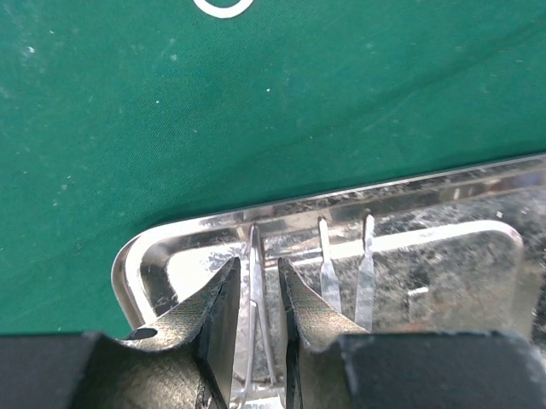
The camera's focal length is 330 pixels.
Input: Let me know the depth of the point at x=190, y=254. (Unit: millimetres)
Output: approximately 166 millimetres
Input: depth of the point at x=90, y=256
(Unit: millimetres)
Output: approximately 165 millimetres
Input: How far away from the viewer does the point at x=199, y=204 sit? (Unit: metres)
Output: approximately 0.156 metres
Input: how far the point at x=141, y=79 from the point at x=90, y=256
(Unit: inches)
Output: approximately 3.6 inches
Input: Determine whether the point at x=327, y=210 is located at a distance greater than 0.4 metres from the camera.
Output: no
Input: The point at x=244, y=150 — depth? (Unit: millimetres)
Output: approximately 146 millimetres
